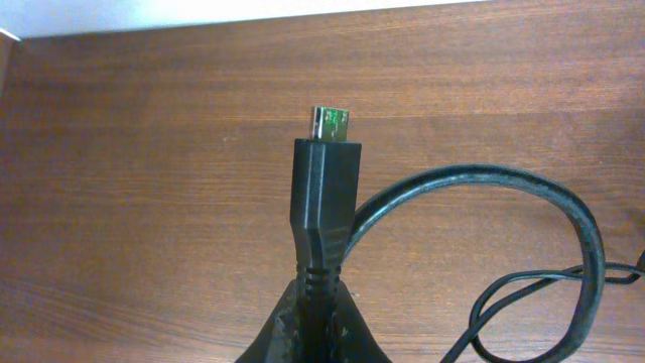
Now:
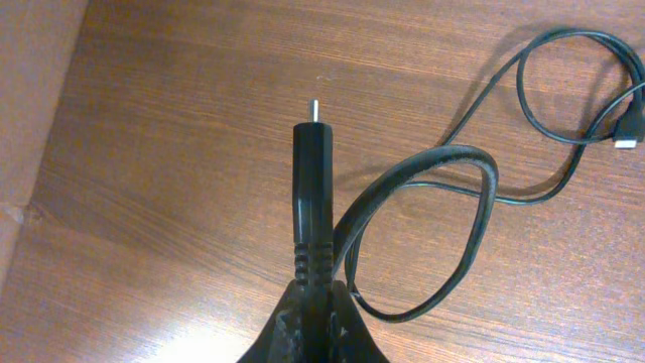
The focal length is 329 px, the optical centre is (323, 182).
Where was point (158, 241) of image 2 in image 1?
[94, 326]
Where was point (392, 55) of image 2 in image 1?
[287, 108]
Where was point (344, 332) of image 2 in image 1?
on the gripper
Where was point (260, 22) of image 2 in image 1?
[166, 98]
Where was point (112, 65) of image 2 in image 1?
[29, 160]
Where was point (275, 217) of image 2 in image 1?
[205, 277]
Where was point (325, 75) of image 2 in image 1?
[230, 135]
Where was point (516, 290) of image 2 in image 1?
[434, 301]
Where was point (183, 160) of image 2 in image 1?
[110, 240]
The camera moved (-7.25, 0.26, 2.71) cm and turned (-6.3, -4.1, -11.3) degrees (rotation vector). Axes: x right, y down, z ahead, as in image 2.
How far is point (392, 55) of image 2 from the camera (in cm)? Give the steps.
Same point in image 1: (287, 108)
Lens distortion: small
Without the rotation = (287, 108) rotated by (6.3, 4.1, 11.3) degrees = (329, 66)
Disparity in x = 329 - 392 = -63 px
Pixels from centre = 329 - 323 = 6 px
Depth = (focal length * move right - pixels from centre * move ahead) / disparity = (329 * (-7.25) - 6 * 2.71) / (-63) = (-2385.25 - 16.26) / (-63) = -2401.51 / (-63) = 38.1 cm
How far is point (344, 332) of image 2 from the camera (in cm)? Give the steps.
Same point in image 1: it moves with the camera, so can't triangulate
Depth by eye: about 6.5 cm
